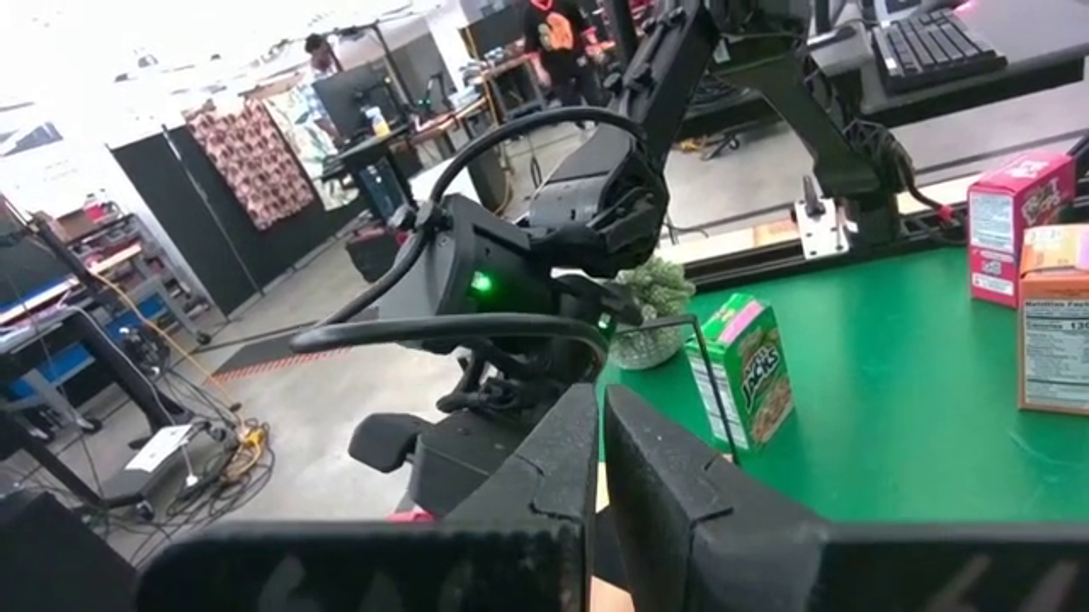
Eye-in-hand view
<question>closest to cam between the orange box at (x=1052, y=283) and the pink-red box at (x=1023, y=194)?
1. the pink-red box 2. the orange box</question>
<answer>2. the orange box</answer>
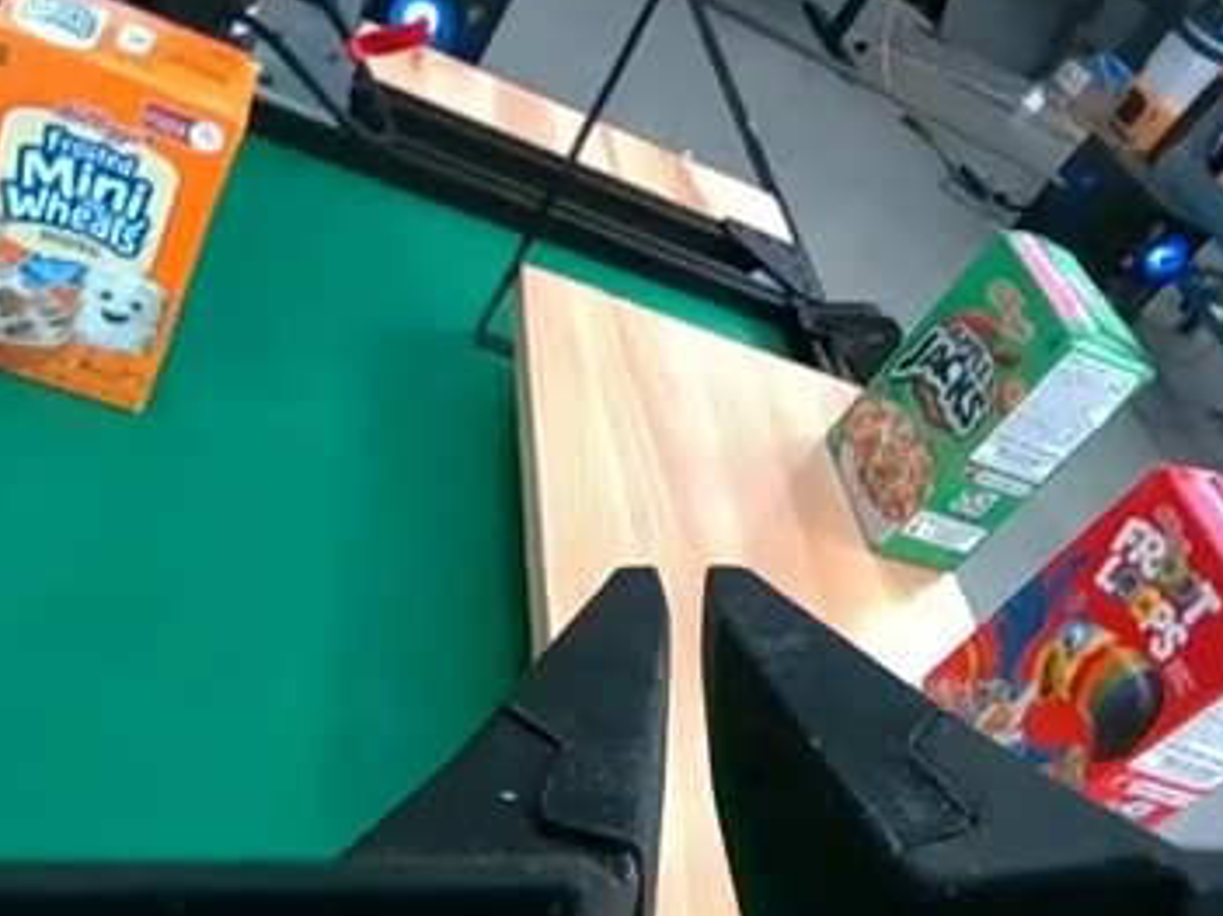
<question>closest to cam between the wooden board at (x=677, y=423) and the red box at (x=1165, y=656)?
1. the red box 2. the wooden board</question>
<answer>1. the red box</answer>
